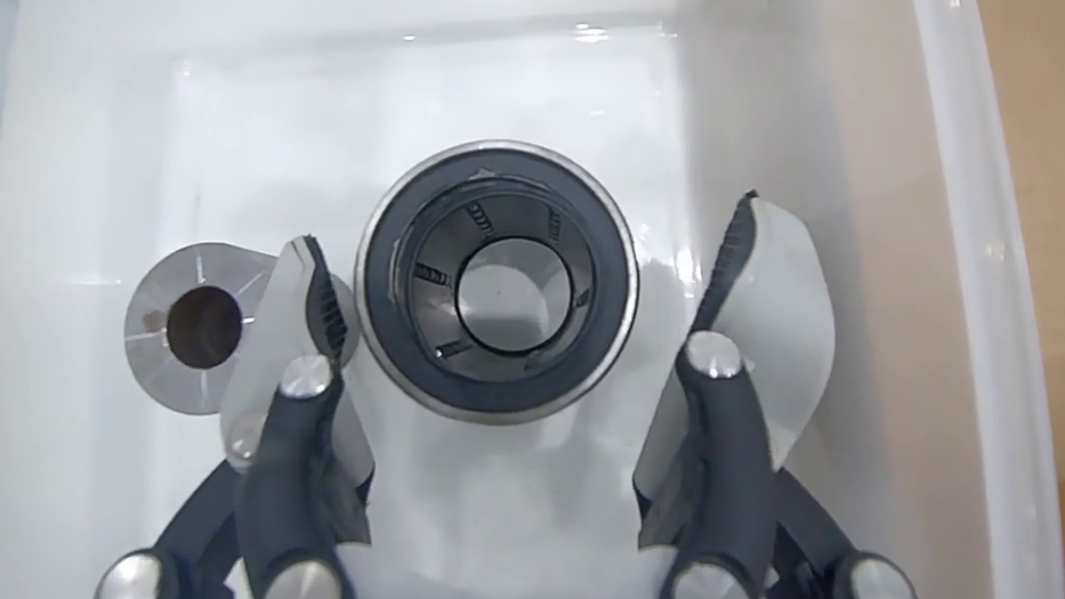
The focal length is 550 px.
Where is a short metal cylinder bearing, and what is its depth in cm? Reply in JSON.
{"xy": [501, 294], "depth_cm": 16.8}
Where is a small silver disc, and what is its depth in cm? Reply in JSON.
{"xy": [188, 333], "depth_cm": 12.2}
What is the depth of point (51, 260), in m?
0.18
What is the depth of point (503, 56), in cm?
18.1
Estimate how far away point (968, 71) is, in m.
0.07
